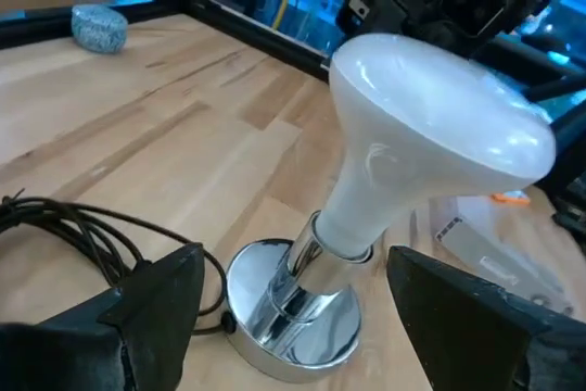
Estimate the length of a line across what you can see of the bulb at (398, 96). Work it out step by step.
True span ≈ 6.8 cm
Edge pixels: (373, 34), (439, 195)
Span in the image = sqrt((439 - 373)^2 + (195 - 34)^2) = 174 px
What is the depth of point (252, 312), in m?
0.197
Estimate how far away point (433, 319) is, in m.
0.080
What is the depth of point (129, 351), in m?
0.062
